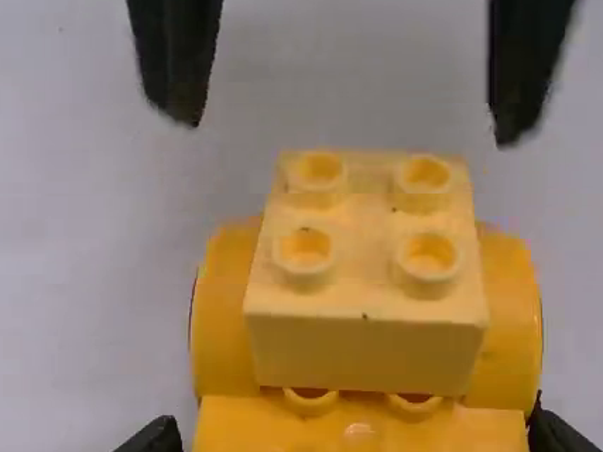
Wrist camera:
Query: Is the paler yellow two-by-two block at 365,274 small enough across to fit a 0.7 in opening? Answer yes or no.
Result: No.
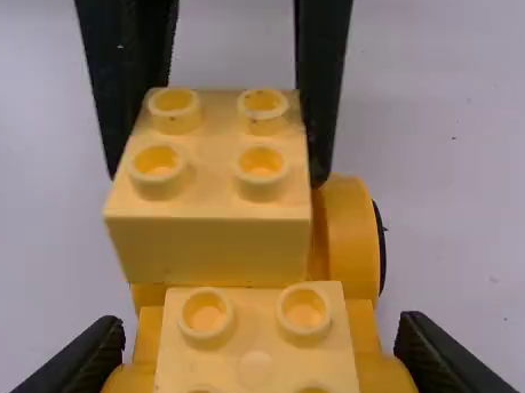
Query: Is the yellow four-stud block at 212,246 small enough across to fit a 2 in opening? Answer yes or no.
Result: Yes.
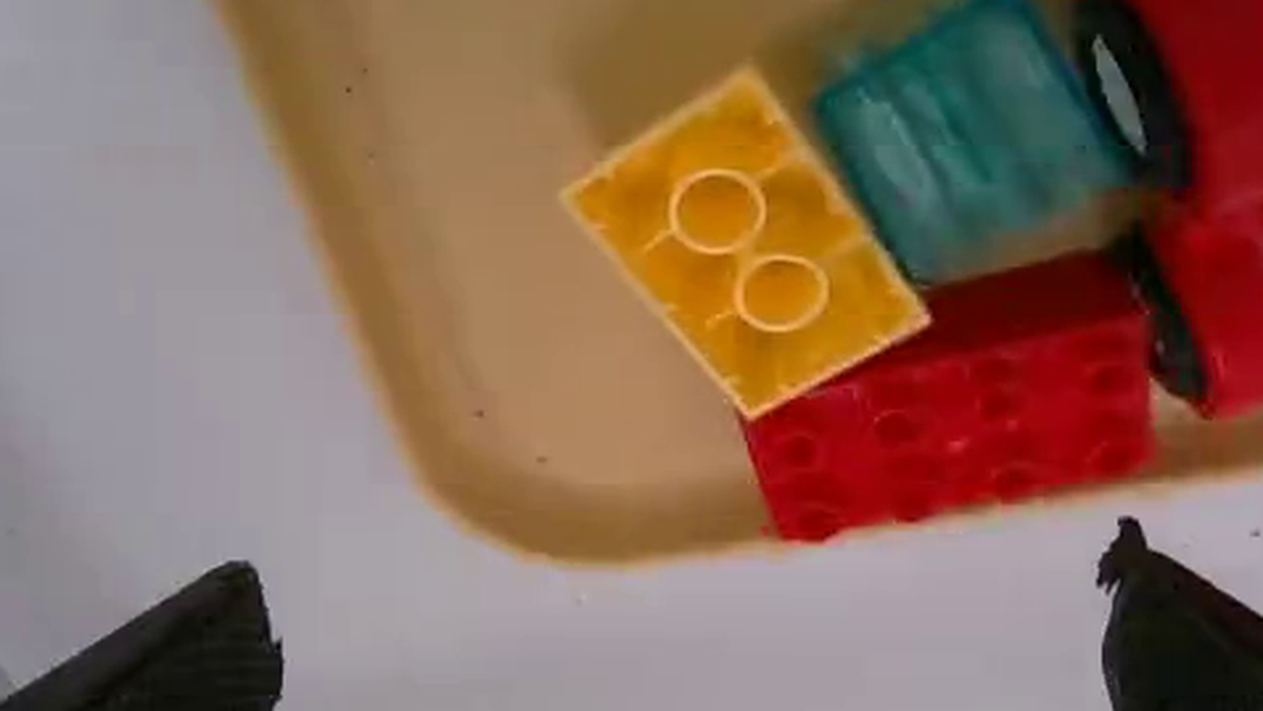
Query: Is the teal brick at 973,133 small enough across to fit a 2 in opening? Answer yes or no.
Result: Yes.
